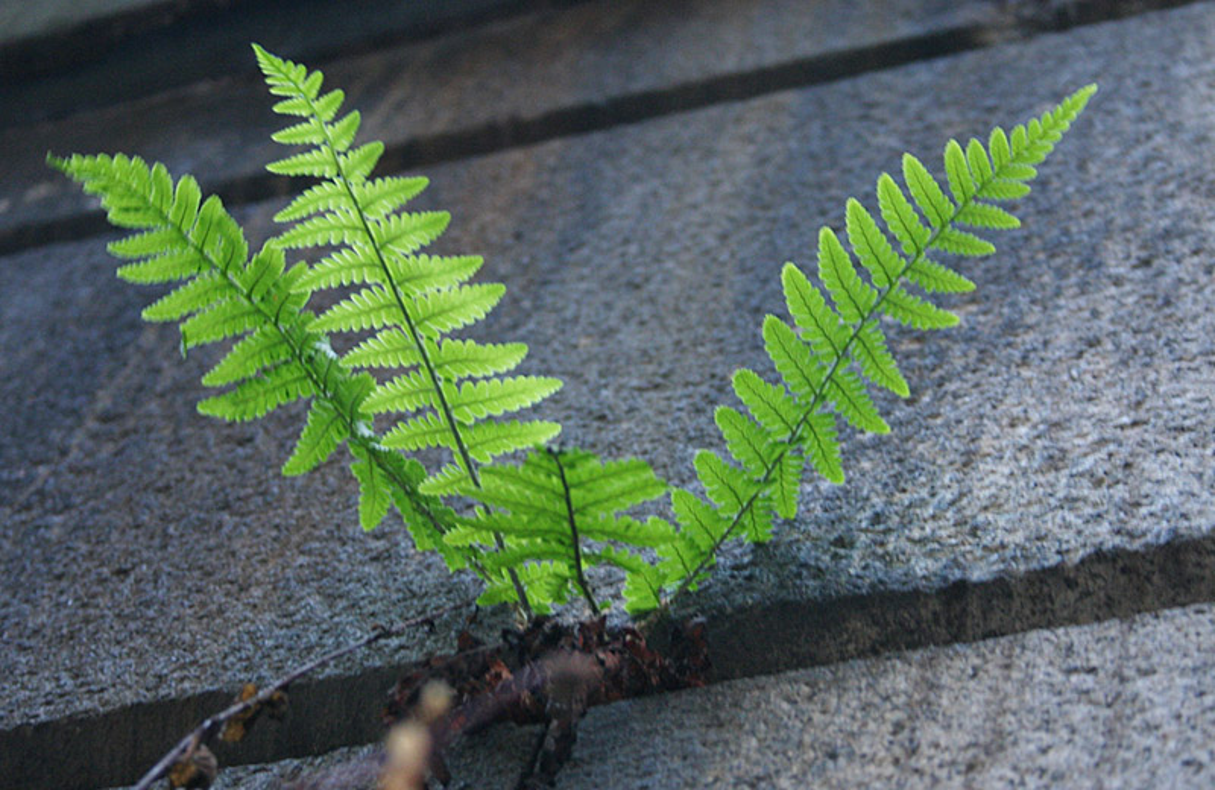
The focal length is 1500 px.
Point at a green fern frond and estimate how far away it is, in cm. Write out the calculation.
Location: (845, 341)
Edge pixels: (635, 609), (1091, 85)
Size in the image = sqrt((1091 - 635)**2 + (609 - 85)**2) = 695 px
Physical size ~ 14.0 cm
Distance from the camera = focal length * physical size / size in the image = 1500 * 14.0 / 695 = 30.2 cm
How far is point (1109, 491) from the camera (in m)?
0.330
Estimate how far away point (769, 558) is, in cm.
33.7
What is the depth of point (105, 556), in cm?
39.0
